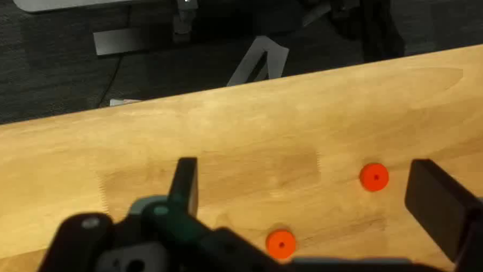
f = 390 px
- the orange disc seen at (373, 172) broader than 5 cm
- No
